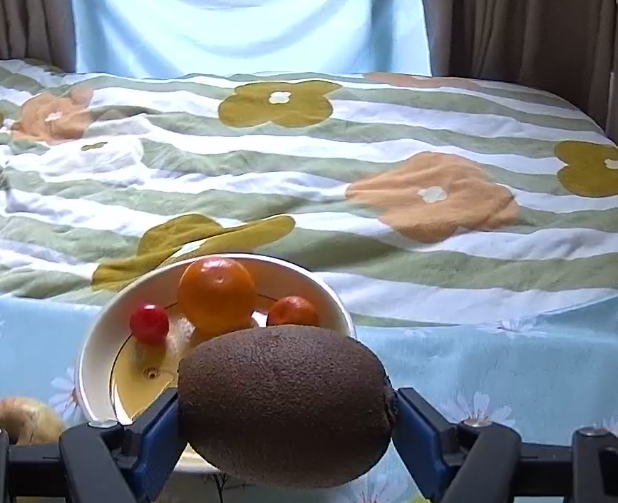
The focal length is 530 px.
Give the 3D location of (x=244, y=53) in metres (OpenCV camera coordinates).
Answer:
(-0.197, -0.617, 1.567)

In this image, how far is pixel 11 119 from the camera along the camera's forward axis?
47.59 inches

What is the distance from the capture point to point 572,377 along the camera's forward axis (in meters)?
0.36

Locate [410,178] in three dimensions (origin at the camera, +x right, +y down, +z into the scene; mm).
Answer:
(180, -129, 923)

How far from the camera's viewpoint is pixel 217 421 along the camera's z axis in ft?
0.39

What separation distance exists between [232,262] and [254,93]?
898mm

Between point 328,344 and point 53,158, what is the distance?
1.11m

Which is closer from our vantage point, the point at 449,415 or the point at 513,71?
the point at 449,415

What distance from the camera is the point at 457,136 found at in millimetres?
1048

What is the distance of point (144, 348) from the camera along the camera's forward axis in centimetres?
39.6

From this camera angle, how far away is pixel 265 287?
1.409ft

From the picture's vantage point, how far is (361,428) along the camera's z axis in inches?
4.66

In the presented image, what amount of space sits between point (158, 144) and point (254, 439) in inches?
40.12

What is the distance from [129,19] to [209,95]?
23.56 inches

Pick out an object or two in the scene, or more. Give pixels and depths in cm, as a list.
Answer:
- small red fruit [150,322]: 38.6 cm
- blue daisy cloth [527,362]: 38.0 cm
- bowl [98,349]: 37.1 cm
- brown kiwi [286,407]: 11.6 cm

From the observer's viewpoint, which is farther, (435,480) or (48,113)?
(48,113)

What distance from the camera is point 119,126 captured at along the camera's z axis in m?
1.13

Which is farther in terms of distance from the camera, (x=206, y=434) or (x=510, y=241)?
(x=510, y=241)
